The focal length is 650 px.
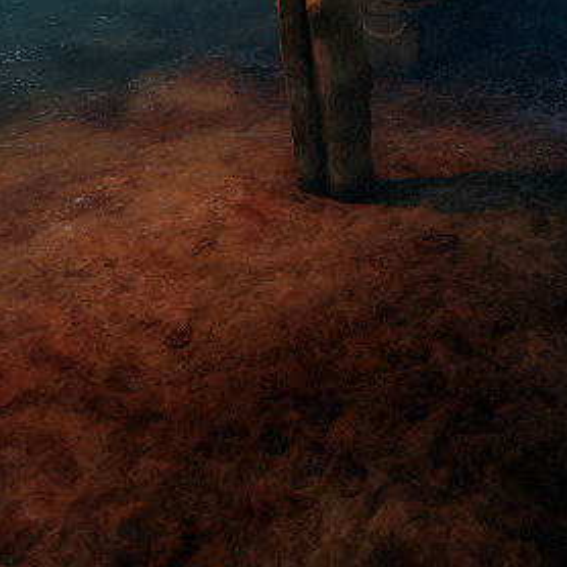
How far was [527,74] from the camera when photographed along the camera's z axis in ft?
21.8

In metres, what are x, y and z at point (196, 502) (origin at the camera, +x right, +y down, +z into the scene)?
(-0.31, 0.81, 2.70)

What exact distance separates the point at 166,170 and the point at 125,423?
2.72m

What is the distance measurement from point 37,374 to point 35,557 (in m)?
1.05

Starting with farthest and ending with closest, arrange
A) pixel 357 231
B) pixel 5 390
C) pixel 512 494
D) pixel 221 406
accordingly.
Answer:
pixel 357 231, pixel 5 390, pixel 221 406, pixel 512 494

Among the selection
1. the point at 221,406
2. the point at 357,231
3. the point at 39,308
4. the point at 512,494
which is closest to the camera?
the point at 512,494

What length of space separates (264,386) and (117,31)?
9085 millimetres

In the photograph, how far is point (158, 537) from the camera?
2.60m

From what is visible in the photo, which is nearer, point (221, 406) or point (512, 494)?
point (512, 494)

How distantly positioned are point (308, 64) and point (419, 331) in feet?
6.68

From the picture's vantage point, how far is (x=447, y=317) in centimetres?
339

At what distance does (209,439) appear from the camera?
2.94 m

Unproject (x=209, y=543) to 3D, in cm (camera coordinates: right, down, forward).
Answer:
(-25, 91, 255)

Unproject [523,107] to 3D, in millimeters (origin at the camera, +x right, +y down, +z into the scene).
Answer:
(2302, -1693, 5857)

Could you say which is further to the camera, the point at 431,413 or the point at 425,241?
the point at 425,241

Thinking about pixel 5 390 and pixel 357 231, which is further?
pixel 357 231

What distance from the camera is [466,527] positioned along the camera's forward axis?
92.6 inches

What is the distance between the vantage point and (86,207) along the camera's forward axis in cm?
497

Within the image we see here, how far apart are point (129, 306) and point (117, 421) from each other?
846mm

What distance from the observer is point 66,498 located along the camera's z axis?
2.82 meters

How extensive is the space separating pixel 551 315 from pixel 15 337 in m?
2.83

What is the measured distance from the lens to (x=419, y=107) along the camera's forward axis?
615 centimetres

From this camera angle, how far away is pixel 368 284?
12.2ft
